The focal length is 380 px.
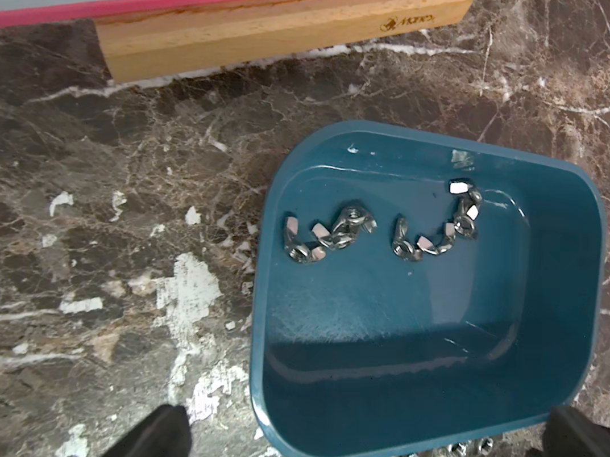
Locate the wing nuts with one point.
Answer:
[332,235]

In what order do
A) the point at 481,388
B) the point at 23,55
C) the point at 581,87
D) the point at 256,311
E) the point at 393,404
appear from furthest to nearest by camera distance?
the point at 581,87, the point at 481,388, the point at 393,404, the point at 23,55, the point at 256,311

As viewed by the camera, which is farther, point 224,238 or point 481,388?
point 481,388

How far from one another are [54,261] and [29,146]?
5.5 cm

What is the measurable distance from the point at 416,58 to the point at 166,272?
0.21m

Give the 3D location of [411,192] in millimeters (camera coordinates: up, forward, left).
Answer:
(25, 267, -78)

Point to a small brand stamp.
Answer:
(408, 21)

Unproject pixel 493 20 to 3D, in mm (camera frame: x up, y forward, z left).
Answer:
(156, 277, -150)

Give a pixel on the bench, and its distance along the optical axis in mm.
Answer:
(10,135), 207 mm

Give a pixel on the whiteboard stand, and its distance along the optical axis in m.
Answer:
(281, 32), 0.178 m

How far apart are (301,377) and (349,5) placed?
0.20 meters

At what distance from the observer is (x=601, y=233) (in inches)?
9.49

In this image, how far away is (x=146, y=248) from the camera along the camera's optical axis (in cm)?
22.8

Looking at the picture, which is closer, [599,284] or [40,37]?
[40,37]

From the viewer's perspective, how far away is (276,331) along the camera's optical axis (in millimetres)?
248

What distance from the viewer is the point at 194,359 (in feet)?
0.79

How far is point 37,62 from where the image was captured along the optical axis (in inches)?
8.13

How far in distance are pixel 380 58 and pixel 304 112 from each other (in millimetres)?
66

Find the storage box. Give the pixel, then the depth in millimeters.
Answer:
(423, 342), 280 millimeters

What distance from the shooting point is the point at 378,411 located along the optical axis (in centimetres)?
23.4

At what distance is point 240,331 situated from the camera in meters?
0.25

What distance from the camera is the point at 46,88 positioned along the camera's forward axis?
8.20 inches
